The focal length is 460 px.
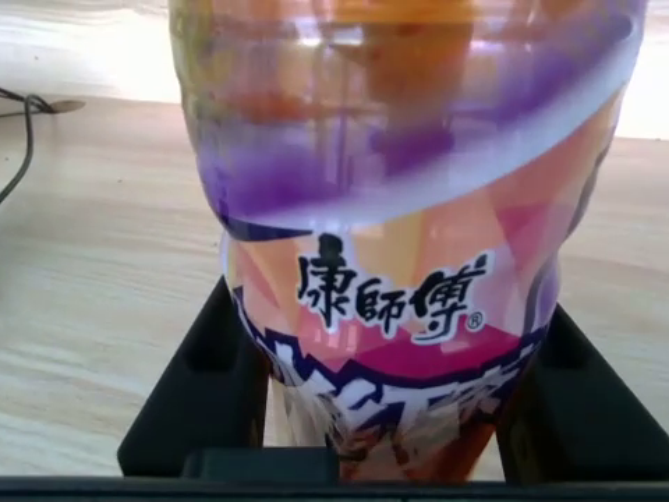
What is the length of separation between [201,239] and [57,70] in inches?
17.24

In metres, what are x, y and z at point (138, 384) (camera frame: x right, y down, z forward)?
(-0.093, 0.064, 0.217)

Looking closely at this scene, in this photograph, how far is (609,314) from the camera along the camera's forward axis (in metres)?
0.25

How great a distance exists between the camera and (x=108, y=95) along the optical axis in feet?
1.90

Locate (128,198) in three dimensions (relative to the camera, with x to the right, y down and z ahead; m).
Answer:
(-0.162, -0.041, 0.361)

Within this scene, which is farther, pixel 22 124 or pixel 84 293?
pixel 22 124

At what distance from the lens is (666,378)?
0.715 ft

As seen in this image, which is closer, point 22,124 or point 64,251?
point 64,251

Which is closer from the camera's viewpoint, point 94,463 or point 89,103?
point 94,463

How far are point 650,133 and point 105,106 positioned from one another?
601 mm

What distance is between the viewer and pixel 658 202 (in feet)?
1.14

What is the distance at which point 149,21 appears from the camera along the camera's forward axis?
1.692ft

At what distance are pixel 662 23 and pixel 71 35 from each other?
2.060ft

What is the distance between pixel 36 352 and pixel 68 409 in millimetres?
47

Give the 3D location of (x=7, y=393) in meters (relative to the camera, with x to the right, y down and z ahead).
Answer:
(-0.154, 0.067, 0.214)

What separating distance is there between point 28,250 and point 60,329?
0.09m

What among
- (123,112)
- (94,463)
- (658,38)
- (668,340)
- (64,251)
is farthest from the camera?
(123,112)

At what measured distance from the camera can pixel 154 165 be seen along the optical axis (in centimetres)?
41.1

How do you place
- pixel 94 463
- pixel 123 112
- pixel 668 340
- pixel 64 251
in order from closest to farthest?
pixel 94 463, pixel 668 340, pixel 64 251, pixel 123 112

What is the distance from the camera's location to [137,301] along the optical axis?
264mm

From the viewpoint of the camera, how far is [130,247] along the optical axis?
12.14 inches

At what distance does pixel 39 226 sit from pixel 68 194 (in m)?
0.05

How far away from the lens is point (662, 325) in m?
0.24
